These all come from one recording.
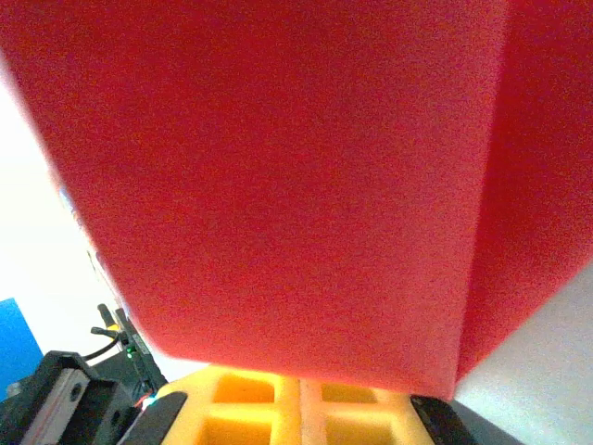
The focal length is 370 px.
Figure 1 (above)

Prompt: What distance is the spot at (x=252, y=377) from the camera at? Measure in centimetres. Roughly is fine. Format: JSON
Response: {"answer_cm": 7}

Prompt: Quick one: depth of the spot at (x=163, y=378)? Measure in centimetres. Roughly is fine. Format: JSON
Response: {"answer_cm": 41}

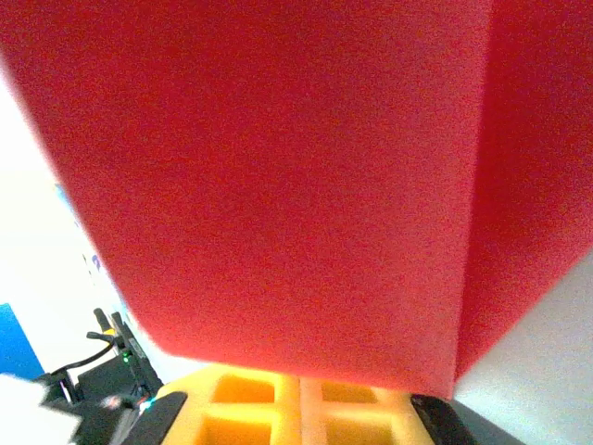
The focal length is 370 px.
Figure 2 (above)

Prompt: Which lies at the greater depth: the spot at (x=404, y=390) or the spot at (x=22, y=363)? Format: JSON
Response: {"answer": "spot at (x=22, y=363)"}

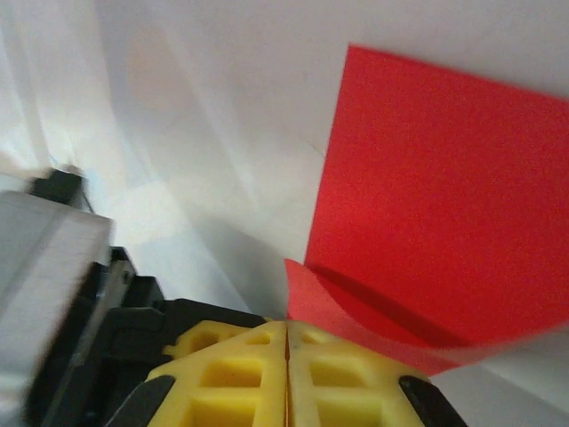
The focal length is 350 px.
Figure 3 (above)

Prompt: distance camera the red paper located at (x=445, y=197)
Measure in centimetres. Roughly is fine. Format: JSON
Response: {"answer_cm": 8}

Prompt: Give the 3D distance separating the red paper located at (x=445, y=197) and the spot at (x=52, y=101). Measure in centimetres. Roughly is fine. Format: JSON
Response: {"answer_cm": 48}

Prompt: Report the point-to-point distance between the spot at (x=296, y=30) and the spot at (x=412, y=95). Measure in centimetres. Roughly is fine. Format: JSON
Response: {"answer_cm": 4}

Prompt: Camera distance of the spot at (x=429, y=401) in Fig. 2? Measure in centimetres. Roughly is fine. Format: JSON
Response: {"answer_cm": 6}

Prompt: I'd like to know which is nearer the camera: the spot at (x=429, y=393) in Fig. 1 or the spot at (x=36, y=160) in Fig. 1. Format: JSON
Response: {"answer": "spot at (x=429, y=393) in Fig. 1"}

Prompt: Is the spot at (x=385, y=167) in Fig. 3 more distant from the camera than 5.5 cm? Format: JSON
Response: {"answer": true}

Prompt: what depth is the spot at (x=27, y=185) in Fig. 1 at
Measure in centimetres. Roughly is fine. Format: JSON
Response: {"answer_cm": 57}

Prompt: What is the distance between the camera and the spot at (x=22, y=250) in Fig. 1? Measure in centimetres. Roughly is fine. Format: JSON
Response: {"answer_cm": 58}

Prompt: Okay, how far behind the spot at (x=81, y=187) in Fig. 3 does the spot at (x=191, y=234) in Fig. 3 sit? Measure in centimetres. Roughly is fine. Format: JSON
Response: {"answer_cm": 12}

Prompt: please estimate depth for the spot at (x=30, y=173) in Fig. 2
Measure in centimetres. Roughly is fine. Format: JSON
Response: {"answer_cm": 56}

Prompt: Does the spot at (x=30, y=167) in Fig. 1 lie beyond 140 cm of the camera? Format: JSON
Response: {"answer": false}

